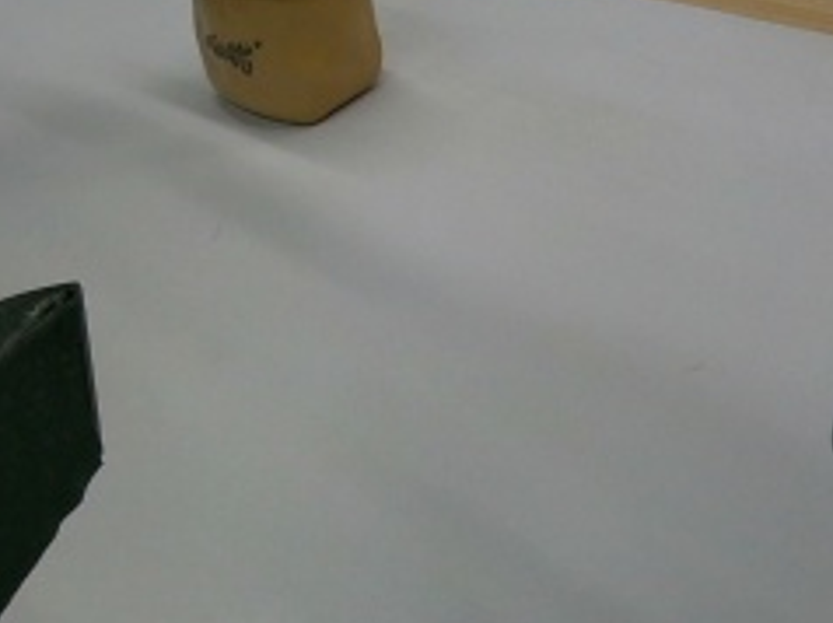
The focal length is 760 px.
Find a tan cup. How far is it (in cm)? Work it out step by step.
Location: (285, 5)
Opposite edges: (194, 20), (368, 0)
Size in pixels = sqrt((368 - 194)**2 + (20 - 0)**2) = 175 px
Actual size ~ 7.5 cm
Distance from the camera = focal length * actual size / size in pixels = 760 * 7.5 / 175 = 32.6 cm
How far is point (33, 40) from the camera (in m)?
0.445
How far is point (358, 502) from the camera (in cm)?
19.0
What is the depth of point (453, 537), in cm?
17.9
